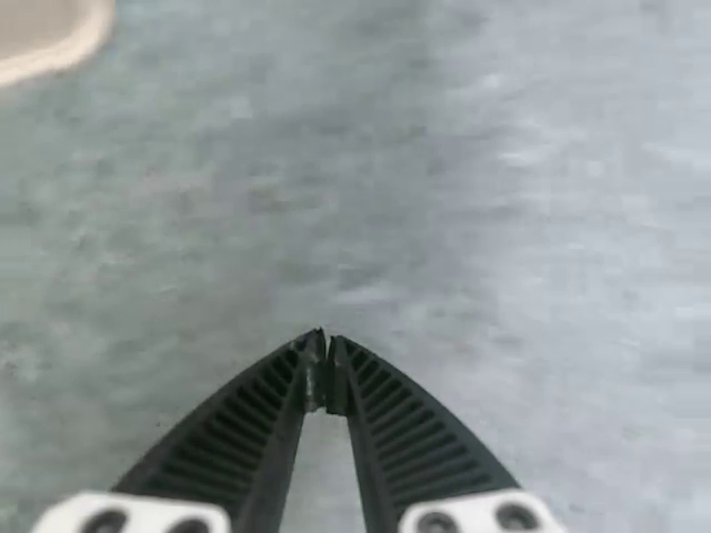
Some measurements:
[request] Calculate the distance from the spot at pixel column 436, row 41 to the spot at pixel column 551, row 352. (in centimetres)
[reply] 11.2
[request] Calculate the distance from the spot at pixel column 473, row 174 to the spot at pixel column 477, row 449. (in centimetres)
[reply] 10.2
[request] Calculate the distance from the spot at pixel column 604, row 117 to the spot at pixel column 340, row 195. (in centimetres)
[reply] 10.2
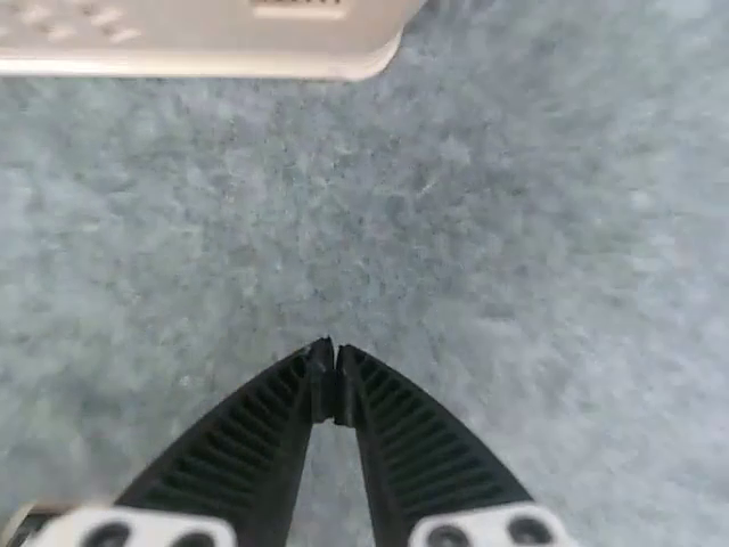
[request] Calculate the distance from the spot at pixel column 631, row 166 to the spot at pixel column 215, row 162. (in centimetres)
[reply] 14.7
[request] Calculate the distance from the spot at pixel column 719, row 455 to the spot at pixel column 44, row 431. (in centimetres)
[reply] 25.5
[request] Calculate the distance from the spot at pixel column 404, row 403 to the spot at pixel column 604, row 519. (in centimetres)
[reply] 15.2
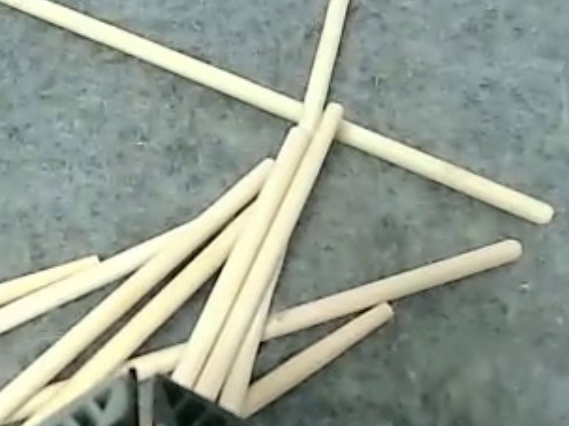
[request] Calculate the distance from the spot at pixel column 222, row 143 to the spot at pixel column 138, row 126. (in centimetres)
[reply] 2.0
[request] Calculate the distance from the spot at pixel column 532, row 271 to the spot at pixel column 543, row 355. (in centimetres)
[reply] 1.9
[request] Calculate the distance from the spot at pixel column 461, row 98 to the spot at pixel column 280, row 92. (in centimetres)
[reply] 4.3
